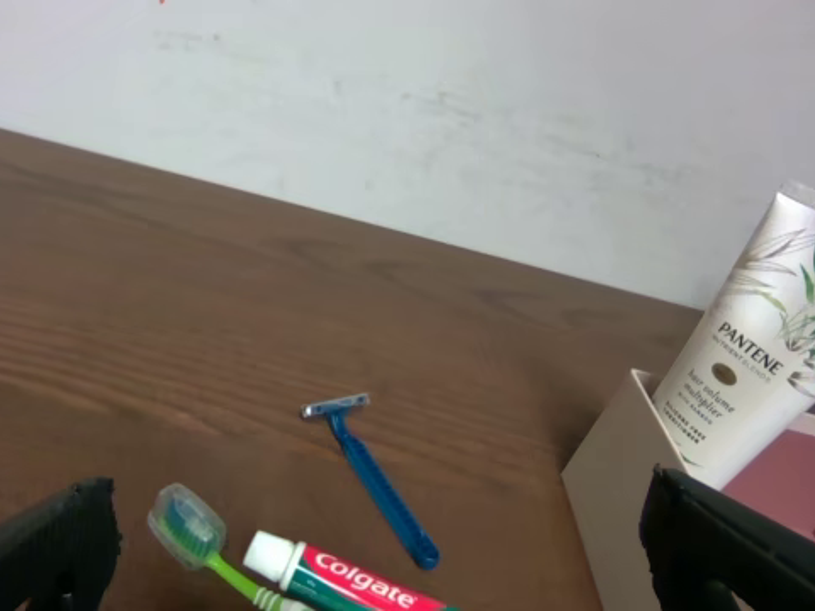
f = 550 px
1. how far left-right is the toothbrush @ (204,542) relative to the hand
2.8 inches left, roughly.
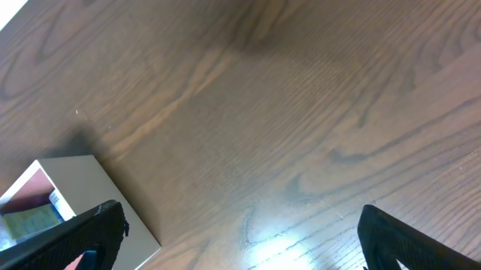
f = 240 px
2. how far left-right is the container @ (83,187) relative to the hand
8.5 inches left, roughly.
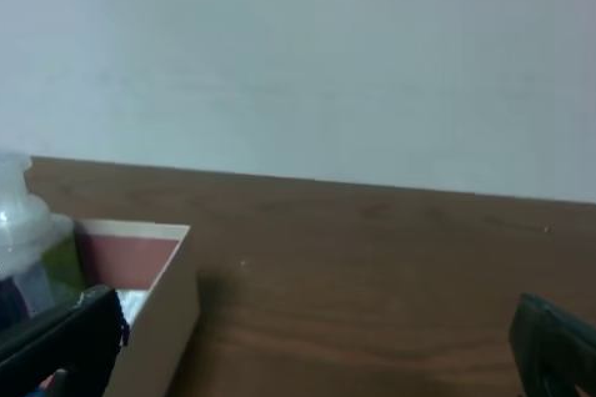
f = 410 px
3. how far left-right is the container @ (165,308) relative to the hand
4.1 inches left, roughly.
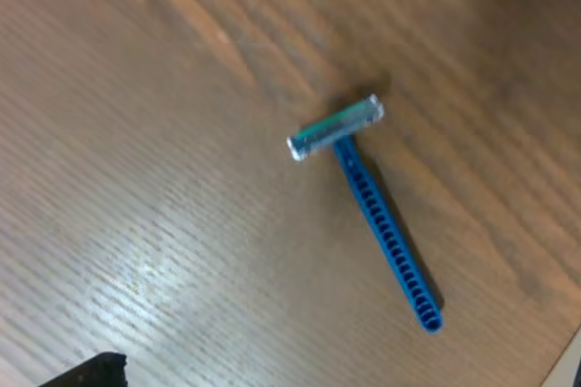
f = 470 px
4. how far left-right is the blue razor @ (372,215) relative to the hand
0.6 inches right, roughly.
